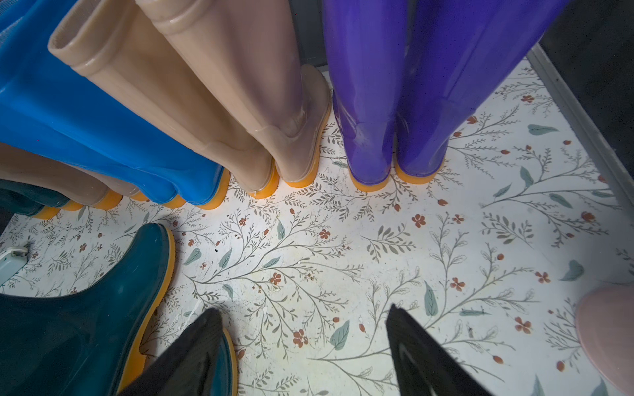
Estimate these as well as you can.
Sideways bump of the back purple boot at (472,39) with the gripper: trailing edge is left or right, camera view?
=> left
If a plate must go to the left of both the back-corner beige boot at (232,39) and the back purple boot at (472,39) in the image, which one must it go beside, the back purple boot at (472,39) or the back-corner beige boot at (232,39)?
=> the back-corner beige boot
